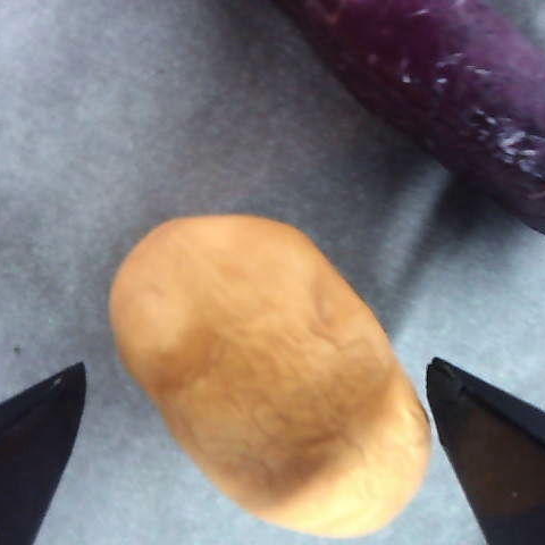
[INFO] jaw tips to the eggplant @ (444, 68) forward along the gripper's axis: 2.4 cm
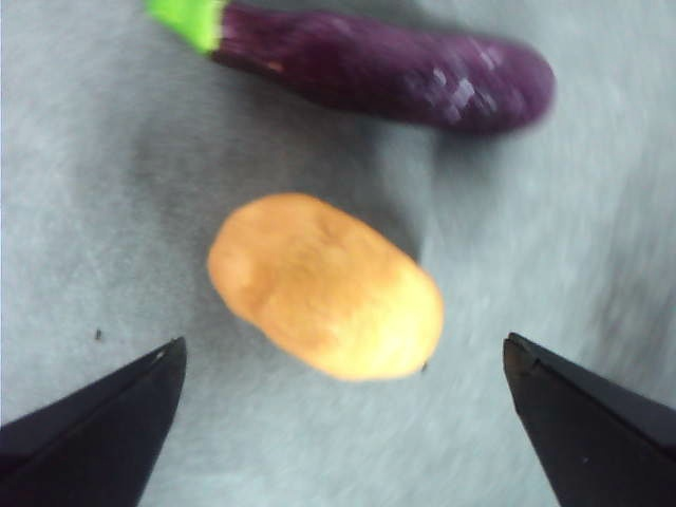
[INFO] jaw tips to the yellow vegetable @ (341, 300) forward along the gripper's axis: 3.6 cm
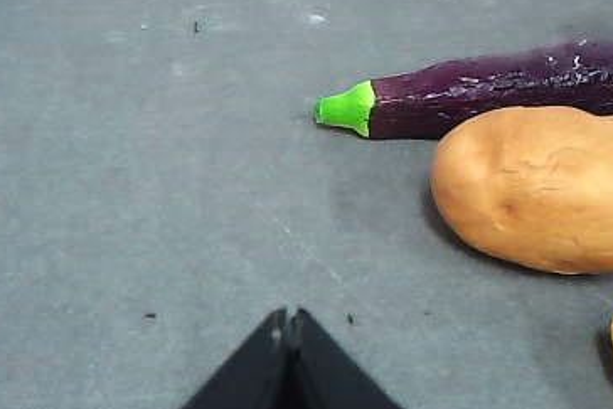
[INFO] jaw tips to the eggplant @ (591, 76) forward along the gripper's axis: 23.9 cm
